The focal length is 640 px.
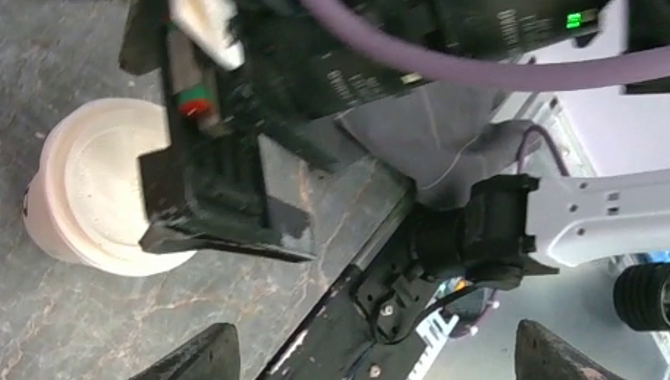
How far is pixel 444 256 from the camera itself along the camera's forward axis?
555 millimetres

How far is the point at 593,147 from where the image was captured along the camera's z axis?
0.794 m

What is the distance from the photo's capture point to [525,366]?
0.428 feet

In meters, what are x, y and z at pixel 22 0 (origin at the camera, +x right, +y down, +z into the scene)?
(-0.195, -0.117, 0.425)

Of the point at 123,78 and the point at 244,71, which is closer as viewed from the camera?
the point at 244,71

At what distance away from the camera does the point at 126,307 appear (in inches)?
16.91

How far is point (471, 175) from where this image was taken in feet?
1.960

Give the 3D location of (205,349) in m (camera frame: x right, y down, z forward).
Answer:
(-0.025, 0.031, 0.123)

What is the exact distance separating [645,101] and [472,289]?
12.53 inches

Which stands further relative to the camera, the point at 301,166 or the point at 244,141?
the point at 301,166

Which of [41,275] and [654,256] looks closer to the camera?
[41,275]

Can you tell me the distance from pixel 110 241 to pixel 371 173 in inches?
12.02

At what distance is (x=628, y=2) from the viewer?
172mm

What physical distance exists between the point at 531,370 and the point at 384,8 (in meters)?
0.120

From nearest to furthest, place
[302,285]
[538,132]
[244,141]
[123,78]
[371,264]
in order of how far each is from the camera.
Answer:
[244,141]
[123,78]
[302,285]
[371,264]
[538,132]

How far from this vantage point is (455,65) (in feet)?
0.636

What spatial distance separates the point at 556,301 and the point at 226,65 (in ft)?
2.073

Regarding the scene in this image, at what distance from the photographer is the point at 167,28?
192 mm

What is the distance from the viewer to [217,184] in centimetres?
19.6

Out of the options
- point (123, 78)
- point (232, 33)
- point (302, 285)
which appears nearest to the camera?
point (232, 33)

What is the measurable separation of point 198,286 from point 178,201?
295mm

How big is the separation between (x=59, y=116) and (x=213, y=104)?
0.277m

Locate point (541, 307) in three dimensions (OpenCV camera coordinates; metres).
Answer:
(0.239, 0.135, 0.706)
